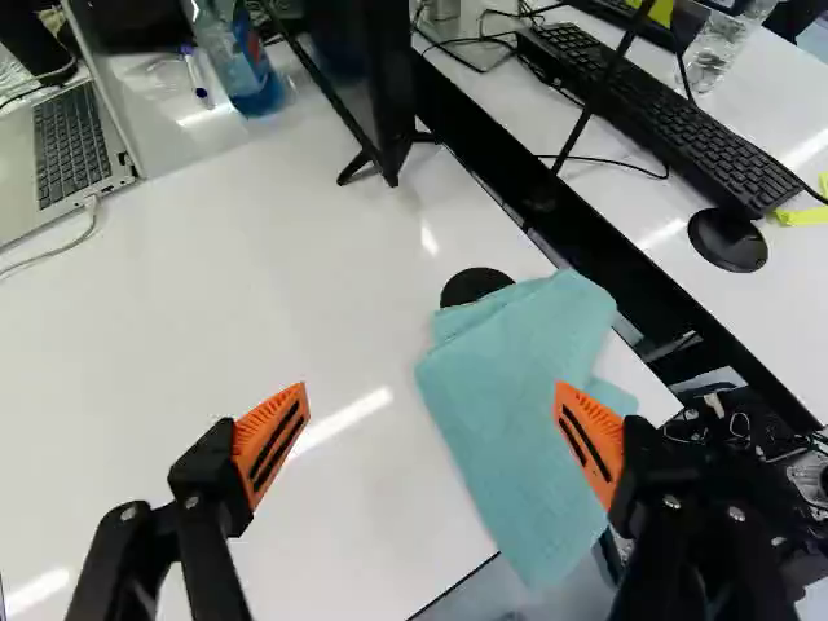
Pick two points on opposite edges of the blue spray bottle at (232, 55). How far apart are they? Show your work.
Real size ~ 7.5 cm
Opposite edges: (212, 65), (262, 43)
Size in pixels = sqrt((262 - 212)**2 + (65 - 43)**2) = 55 px
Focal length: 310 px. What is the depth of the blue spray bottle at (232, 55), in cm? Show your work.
Distance from the camera = focal length * real size / size in pixels = 310 * 7.5 / 55 = 42.3 cm
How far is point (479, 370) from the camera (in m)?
0.281
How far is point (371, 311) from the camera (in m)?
0.328
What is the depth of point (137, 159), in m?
0.388
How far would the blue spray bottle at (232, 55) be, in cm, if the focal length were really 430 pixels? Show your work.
Distance from the camera = focal length * real size / size in pixels = 430 * 7.5 / 55 = 58.6 cm
